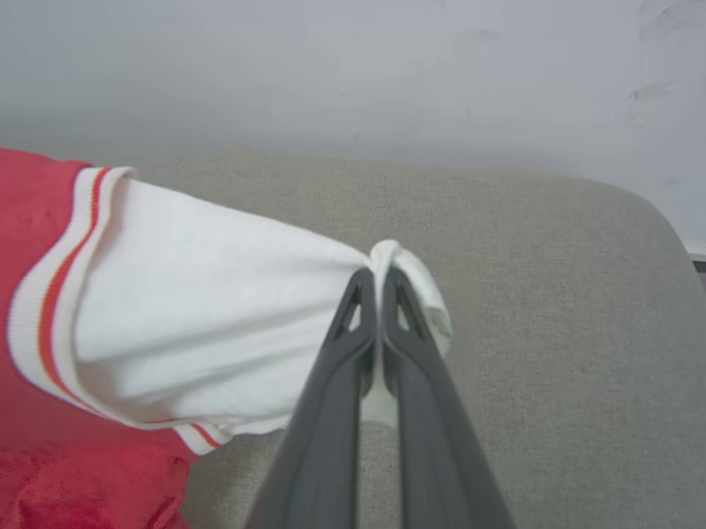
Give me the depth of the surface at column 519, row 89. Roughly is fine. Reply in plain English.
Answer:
The surface at column 519, row 89 has a depth from the camera of 45 centimetres.
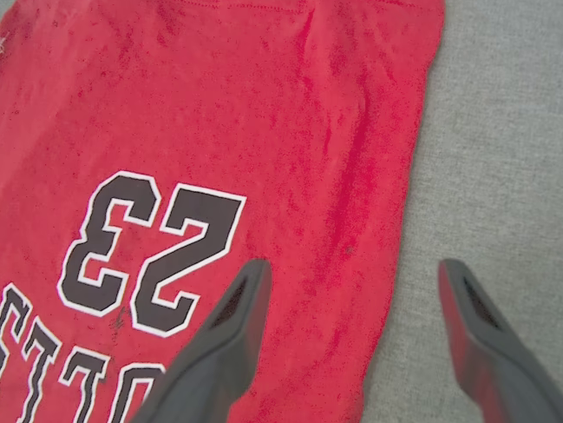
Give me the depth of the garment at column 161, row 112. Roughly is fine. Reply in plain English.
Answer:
The garment at column 161, row 112 has a depth from the camera of 28 centimetres.
